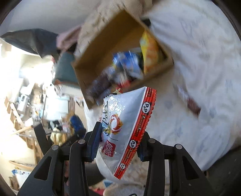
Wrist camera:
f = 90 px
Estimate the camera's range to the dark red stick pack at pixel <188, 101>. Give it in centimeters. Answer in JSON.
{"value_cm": 14.0}
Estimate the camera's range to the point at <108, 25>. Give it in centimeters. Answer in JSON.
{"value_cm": 19.7}
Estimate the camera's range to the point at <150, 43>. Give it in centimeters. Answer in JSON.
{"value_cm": 16.2}
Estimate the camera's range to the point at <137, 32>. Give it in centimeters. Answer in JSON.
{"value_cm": 23.8}
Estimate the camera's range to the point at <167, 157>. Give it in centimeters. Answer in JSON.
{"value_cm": 6.3}
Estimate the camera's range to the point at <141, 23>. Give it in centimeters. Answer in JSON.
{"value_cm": 14.6}
